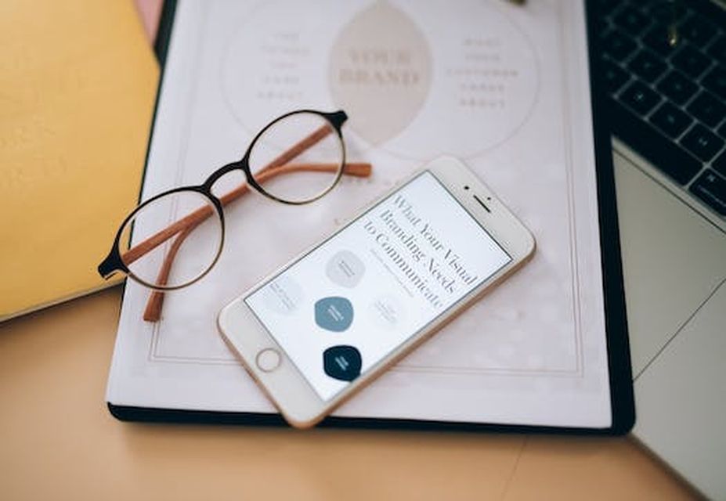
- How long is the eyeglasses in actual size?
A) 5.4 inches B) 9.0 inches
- A
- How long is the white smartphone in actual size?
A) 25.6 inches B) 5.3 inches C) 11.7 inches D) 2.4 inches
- B
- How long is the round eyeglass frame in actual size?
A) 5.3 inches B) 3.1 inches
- A
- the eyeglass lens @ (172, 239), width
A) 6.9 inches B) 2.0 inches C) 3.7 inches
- B
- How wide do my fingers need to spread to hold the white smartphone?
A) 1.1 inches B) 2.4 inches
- B
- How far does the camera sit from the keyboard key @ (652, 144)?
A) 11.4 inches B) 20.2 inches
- B
